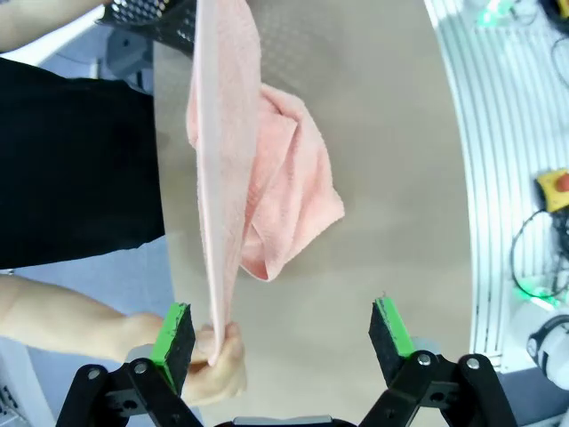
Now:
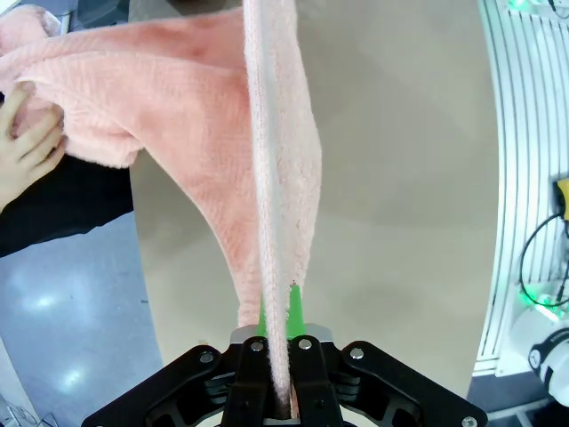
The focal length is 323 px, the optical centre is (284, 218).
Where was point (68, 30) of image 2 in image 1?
[98, 77]
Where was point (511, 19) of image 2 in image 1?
[478, 36]
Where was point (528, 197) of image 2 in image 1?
[510, 195]
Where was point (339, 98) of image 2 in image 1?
[321, 124]
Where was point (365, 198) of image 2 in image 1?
[348, 203]
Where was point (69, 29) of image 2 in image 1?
[99, 76]
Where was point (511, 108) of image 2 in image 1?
[485, 116]
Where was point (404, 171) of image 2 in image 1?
[378, 178]
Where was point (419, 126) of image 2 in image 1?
[388, 140]
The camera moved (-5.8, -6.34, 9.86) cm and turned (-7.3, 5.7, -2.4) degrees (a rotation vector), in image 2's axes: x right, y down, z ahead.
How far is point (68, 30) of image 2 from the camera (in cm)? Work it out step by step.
Match in image 1: (98, 77)
Lens distortion: too large to triangulate
Depth by eye: about 135.9 cm
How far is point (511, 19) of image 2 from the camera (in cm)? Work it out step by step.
Match in image 1: (478, 36)
Lens distortion: too large to triangulate
Depth by eye: about 46.2 cm
